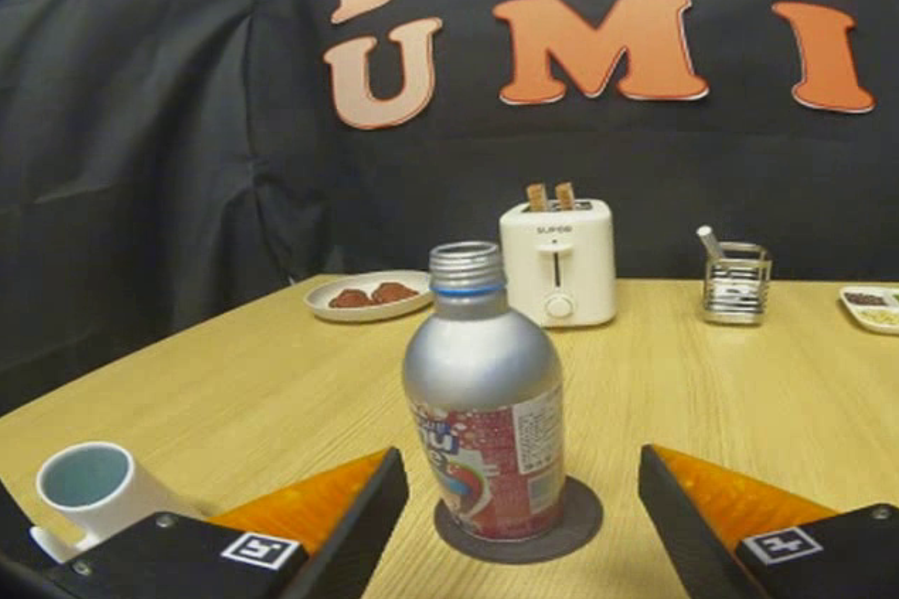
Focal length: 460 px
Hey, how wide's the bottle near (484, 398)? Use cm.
Somewhere near 7.0 cm.

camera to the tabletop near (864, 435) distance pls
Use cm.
Its depth is about 27.6 cm.

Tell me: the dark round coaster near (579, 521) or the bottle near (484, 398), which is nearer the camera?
The nearer one is the bottle.

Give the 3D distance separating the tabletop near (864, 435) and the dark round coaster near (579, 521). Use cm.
Somewhere around 26.0 cm.

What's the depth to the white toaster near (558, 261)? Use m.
Estimated at 0.574 m.

